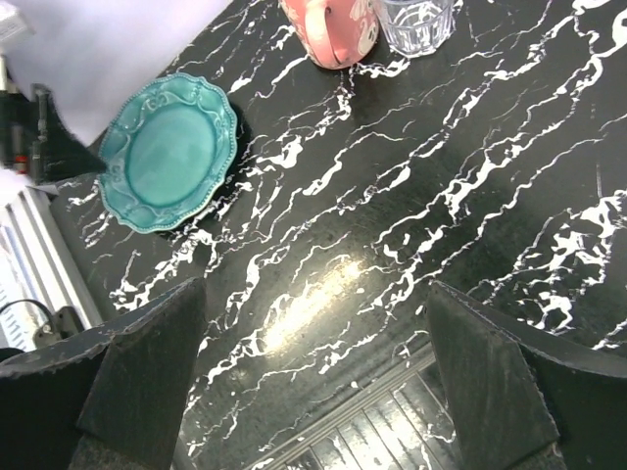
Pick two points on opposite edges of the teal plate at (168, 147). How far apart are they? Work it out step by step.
True size ~ 20.1 cm
Opposite edges: (121, 223), (211, 85)
Size in the image = sqrt((211 - 121)**2 + (223 - 85)**2) = 165 px
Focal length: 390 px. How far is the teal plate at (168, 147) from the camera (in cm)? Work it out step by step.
Depth = focal length * true size / size in the image = 390 * 20.1 / 165 = 47.5 cm
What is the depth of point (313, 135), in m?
0.433
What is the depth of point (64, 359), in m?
0.075
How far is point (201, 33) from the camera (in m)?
0.517
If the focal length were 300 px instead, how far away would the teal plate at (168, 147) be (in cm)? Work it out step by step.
Depth = focal length * true size / size in the image = 300 * 20.1 / 165 = 36.5 cm
